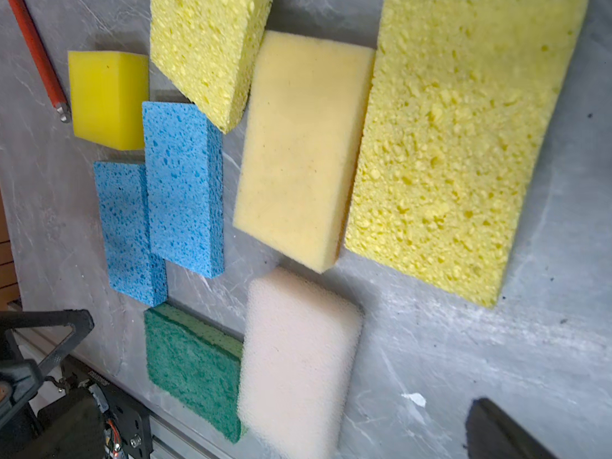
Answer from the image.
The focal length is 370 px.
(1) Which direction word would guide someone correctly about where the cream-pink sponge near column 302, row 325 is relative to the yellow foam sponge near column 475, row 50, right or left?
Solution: left
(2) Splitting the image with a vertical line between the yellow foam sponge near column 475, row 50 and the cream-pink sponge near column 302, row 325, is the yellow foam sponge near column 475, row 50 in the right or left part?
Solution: right
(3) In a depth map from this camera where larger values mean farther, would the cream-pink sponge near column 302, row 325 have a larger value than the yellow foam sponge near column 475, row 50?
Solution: yes
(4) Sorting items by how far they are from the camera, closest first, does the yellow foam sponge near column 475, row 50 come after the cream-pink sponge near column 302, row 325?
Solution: no
